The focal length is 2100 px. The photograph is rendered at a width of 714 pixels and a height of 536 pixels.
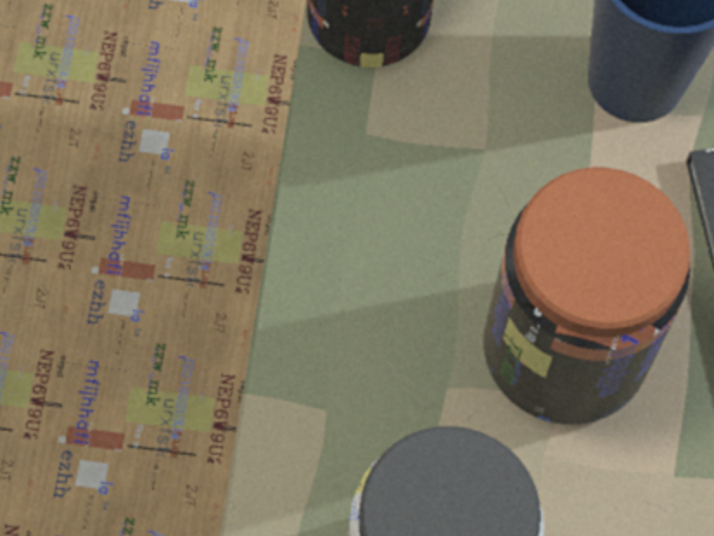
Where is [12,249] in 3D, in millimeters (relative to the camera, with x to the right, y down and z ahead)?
(-303, -16, 1856)

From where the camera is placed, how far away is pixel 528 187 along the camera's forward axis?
105.5cm

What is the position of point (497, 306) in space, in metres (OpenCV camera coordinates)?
(0.064, 0.018, 0.955)

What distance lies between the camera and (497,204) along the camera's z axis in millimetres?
1051

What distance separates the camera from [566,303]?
89.2 centimetres

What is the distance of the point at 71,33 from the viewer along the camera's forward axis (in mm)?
1939

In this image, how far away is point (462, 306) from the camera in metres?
1.03

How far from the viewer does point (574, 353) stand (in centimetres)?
91.3

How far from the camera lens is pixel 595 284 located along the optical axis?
89.5 cm

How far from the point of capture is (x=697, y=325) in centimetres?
103.0

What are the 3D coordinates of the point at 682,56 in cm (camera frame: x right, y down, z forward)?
(15.3, -10.0, 98.8)

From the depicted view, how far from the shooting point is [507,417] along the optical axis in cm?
100.8
